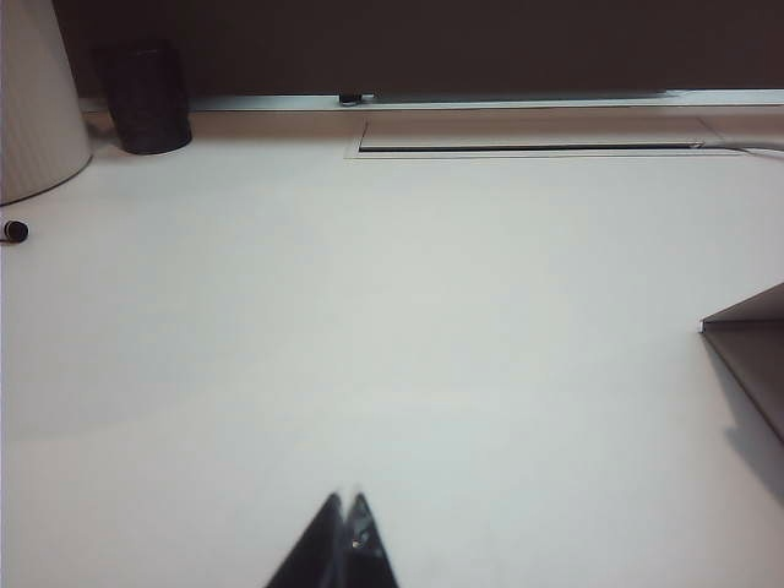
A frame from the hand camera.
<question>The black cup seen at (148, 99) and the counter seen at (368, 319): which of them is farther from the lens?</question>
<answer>The black cup.</answer>
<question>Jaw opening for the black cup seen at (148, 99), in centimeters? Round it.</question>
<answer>8 cm.</answer>
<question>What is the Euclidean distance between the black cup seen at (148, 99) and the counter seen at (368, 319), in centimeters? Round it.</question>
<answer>38 cm.</answer>
